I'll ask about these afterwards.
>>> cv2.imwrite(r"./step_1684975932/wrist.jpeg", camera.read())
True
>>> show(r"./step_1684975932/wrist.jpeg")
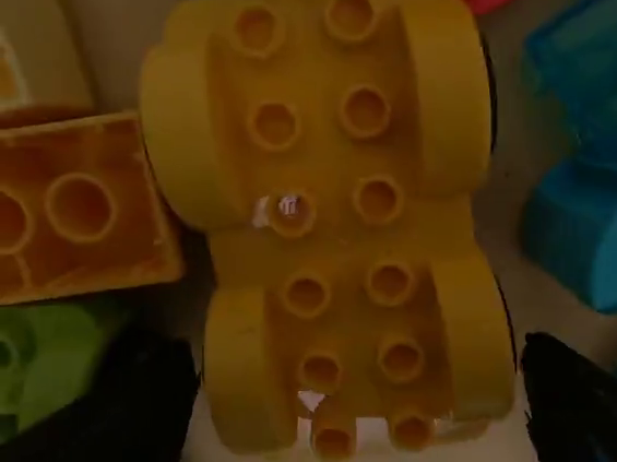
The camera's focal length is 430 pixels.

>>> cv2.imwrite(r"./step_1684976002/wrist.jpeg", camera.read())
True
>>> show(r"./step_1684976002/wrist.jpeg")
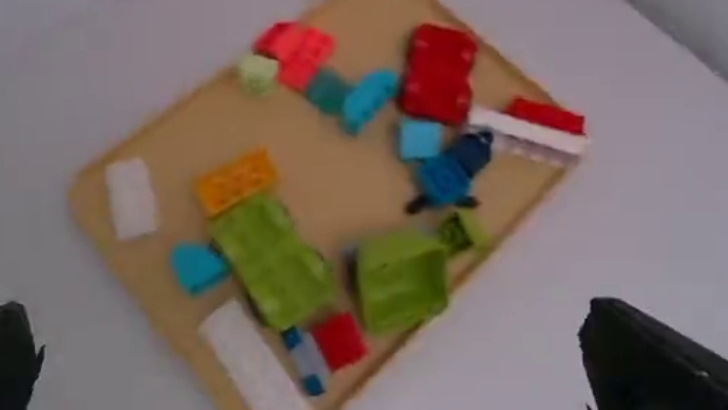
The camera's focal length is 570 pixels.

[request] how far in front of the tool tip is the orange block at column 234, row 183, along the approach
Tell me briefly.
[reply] It's 12.1in.
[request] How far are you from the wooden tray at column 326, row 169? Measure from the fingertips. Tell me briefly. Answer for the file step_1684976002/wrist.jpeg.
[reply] Close to 15.1in.
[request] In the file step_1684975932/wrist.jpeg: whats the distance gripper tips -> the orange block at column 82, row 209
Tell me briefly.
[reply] Close to 2.5in.
